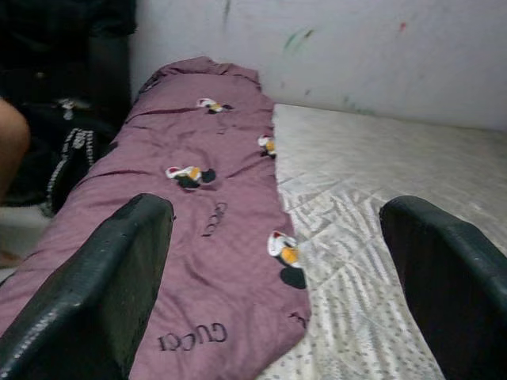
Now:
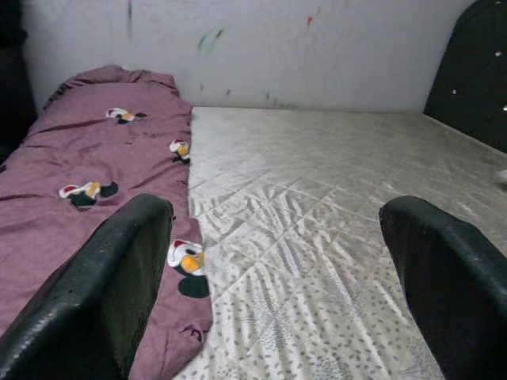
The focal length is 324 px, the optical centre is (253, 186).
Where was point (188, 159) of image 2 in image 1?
[275, 155]
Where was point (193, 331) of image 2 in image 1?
[299, 318]
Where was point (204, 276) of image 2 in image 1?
[301, 269]
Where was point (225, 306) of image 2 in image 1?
[321, 300]
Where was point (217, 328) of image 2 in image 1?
[316, 320]
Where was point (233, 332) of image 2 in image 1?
[331, 326]
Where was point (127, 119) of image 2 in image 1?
[215, 110]
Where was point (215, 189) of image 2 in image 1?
[301, 187]
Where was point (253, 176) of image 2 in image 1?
[337, 178]
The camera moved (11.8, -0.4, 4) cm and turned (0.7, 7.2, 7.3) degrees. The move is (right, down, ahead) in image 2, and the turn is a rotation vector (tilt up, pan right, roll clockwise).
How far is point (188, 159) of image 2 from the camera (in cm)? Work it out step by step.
Same point in image 1: (275, 155)
Lens distortion: small
With the camera's turn undone = (275, 155) rotated by (-0.7, -7.2, -7.3) degrees = (230, 159)
Disparity in x = 230 - 188 = 42 px
Pixels from centre = 230 - 253 = -23 px
Depth = (focal length * move right - pixels from centre * move ahead) / disparity = (324 * 11.8 - (-23) * 4) / 42 = (3823.2 - (-92)) / 42 = 3915.2 / 42 = 93.2 cm
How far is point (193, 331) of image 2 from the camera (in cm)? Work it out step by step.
Same point in image 1: (299, 318)
Lens distortion: small
With the camera's turn undone = (299, 318) rotated by (-0.7, -7.2, -7.3) degrees = (275, 317)
Disparity in x = 275 - 193 = 82 px
Pixels from centre = 275 - 253 = 22 px
Depth = (focal length * move right - pixels from centre * move ahead) / disparity = (324 * 11.8 - 22 * 4) / 82 = (3823.2 - 88) / 82 = 3735.2 / 82 = 45.6 cm
